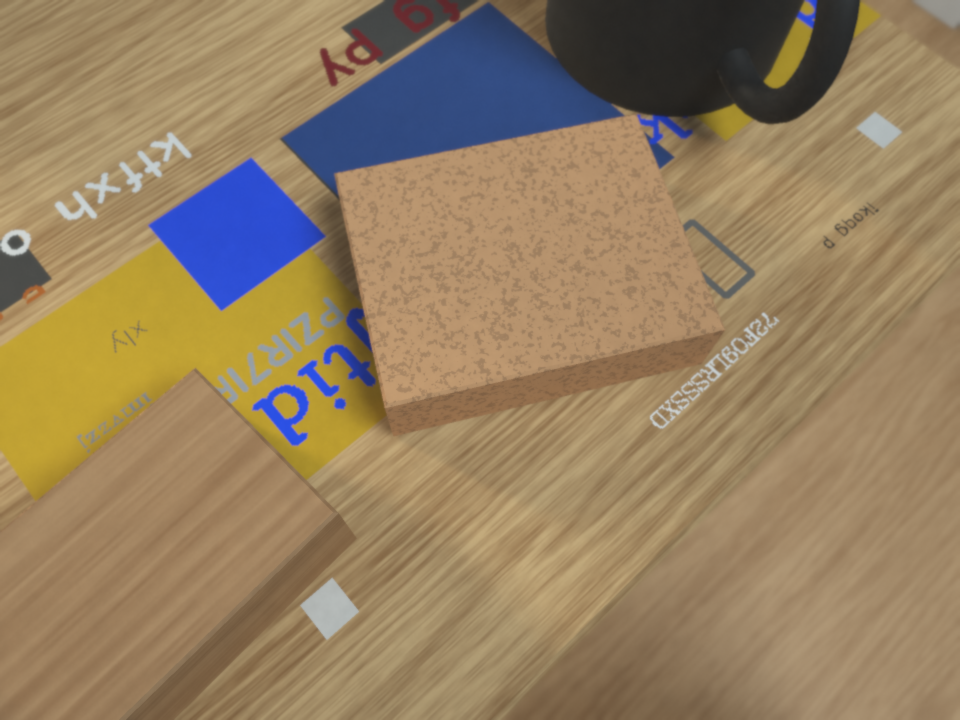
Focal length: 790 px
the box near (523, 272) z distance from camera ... 21.0 cm
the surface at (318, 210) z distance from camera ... 24.6 cm
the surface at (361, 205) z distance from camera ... 21.8 cm
